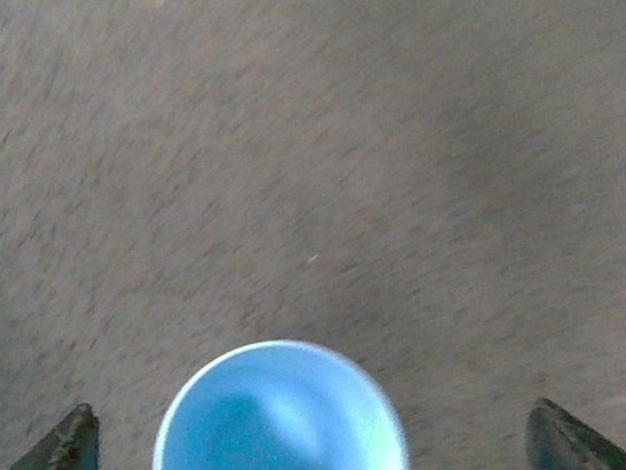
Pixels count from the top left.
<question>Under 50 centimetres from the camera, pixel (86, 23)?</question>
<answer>Yes.</answer>
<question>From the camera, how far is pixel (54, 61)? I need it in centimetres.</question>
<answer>About 32.0 centimetres.</answer>
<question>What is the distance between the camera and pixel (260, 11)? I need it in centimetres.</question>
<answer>About 35.3 centimetres.</answer>
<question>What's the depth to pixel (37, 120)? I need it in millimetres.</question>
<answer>About 307 millimetres.</answer>
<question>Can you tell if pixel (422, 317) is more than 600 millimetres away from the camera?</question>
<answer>No.</answer>
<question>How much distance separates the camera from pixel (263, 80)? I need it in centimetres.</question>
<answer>About 33.7 centimetres.</answer>
